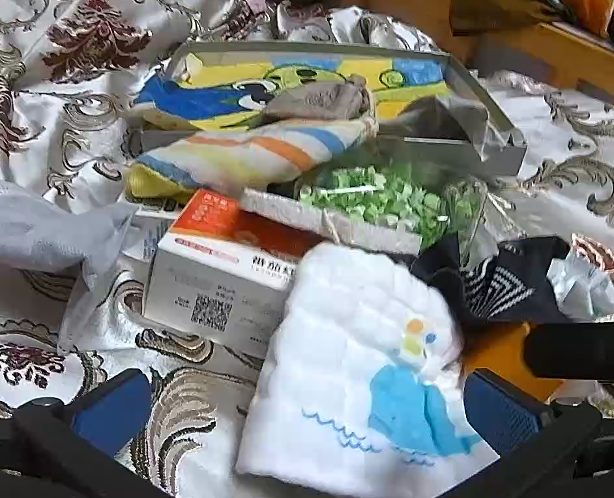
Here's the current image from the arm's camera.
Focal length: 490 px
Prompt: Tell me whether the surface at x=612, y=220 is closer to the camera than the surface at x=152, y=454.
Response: no

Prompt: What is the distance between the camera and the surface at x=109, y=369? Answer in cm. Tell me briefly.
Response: Looks like 18.5 cm.

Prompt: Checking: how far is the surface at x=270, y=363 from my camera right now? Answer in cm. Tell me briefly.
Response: 17.7 cm, roughly.

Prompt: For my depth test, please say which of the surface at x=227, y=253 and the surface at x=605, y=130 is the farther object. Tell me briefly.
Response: My answer is the surface at x=605, y=130.

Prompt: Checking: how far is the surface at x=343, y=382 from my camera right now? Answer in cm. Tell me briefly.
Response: Looks like 18.2 cm.

